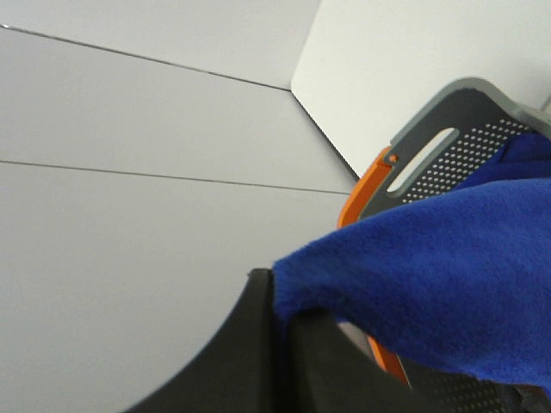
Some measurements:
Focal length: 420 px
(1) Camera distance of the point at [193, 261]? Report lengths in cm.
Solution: 50.2
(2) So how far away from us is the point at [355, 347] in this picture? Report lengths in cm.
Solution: 7.9
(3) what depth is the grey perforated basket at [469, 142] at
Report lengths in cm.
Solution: 47.9
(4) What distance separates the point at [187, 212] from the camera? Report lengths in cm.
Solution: 56.7
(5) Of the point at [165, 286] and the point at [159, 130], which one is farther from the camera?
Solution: point at [159, 130]
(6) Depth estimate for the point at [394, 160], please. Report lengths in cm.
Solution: 47.7
